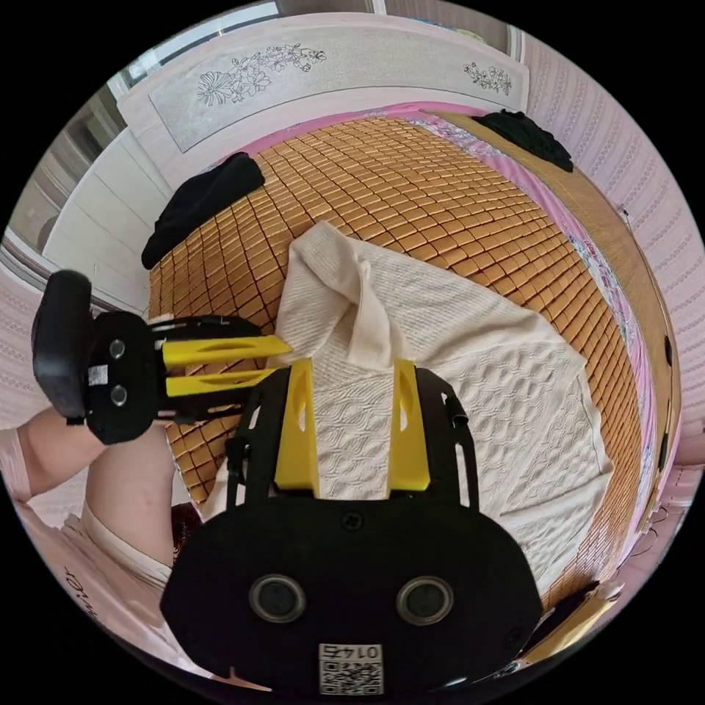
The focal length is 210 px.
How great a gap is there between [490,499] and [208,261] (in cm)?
53.4

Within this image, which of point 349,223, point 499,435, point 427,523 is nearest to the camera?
point 427,523

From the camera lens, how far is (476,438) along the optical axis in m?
0.197

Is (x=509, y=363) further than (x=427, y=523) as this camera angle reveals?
Yes

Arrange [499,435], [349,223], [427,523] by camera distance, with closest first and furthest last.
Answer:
1. [427,523]
2. [499,435]
3. [349,223]

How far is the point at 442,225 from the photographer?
260 millimetres

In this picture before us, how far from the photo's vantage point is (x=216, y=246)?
0.285 metres

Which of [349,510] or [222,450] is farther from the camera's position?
[222,450]

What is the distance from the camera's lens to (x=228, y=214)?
1.000 feet

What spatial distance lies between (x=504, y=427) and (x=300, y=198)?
0.460 m

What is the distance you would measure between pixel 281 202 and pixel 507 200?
1.476 feet

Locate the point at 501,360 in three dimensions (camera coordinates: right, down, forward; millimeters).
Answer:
(181, 2, 211)

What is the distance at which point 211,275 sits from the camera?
0.270m

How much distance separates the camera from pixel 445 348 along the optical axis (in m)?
0.216

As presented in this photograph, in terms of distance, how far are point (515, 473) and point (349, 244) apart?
1.168ft

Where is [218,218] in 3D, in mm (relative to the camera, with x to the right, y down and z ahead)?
(-262, -280, 305)

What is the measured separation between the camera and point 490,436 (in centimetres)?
19.6

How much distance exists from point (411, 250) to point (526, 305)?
0.604ft

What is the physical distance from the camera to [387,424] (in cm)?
20.5

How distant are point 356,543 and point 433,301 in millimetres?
241

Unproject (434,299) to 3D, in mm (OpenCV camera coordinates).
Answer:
(100, -71, 229)

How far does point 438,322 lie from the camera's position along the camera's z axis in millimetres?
222

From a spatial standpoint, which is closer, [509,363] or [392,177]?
[509,363]
